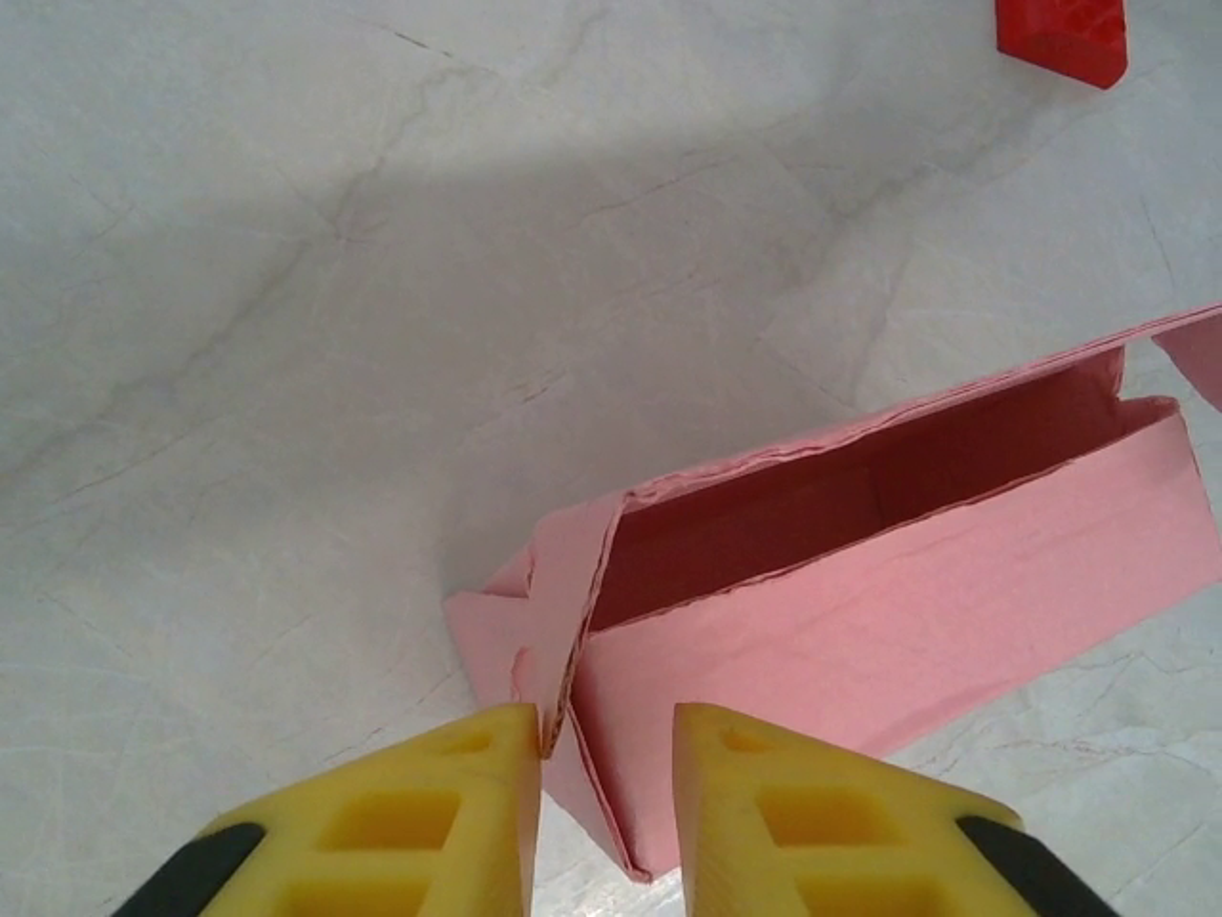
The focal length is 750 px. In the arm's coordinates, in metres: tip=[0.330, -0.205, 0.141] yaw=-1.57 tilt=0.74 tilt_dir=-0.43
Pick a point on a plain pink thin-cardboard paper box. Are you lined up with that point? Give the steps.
Plain pink thin-cardboard paper box: pixel (860, 581)
Spot straight below the gripper: (560, 725)
Error right in the picture ≈ 0.054 m
Error up in the picture ≈ 0.021 m
Picture right, in the arm's axes = (cos(yaw), sin(yaw)) = (cos(-1.57), sin(-1.57)) = (0.001, -1.000)
Picture up, in the arm's axes = (-sin(yaw), cos(yaw)) = (1.000, 0.001)
Move = error right · picture right + error up · picture up = 0.054 · (0.001, -1.000) + 0.021 · (1.000, 0.001) = (0.021, -0.054) m
Goal = tip + move = (0.330, -0.205) + (0.021, -0.054) = (0.351, -0.259) m
Distance to move = √(0.021² + (-0.054)²) = 0.058 m
Lined up (within 0.02 m)? 0.058 ≥ 0.02, so no
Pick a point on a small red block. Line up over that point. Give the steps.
Small red block: pixel (1066, 37)
Spot straight below the gripper: (560, 725)
Error right in the picture ≈ 0.242 m
Error up in the picture ≈ 0.249 m
Picture right, in the arm's axes = (cos(yaw), sin(yaw)) = (cos(-1.57), sin(-1.57)) = (0.001, -1.000)
Picture up, in the arm's axes = (-sin(yaw), cos(yaw)) = (1.000, 0.001)
Move = error right · picture right + error up · picture up = 0.242 · (0.001, -1.000) + 0.249 · (1.000, 0.001) = (0.249, -0.242) m
Goal = tip + move = (0.330, -0.205) + (0.249, -0.242) = (0.579, -0.447) m
Distance to move = √(0.249² + (-0.242)²) = 0.347 m
Lined up before the move (within 0.02 m)? 0.347 ≥ 0.02, so no
